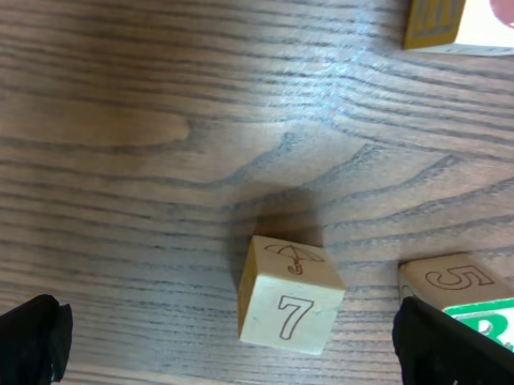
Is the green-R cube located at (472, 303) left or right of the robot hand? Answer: right
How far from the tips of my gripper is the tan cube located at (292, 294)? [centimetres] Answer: 3 centimetres
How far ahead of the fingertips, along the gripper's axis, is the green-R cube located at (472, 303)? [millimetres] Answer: 16 millimetres
